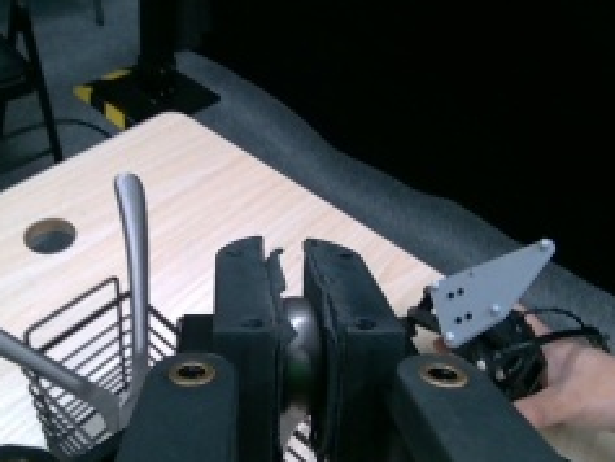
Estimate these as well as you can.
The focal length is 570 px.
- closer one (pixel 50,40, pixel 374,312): pixel 374,312
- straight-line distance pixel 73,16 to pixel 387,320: 2.430 m
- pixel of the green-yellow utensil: green-yellow utensil not visible
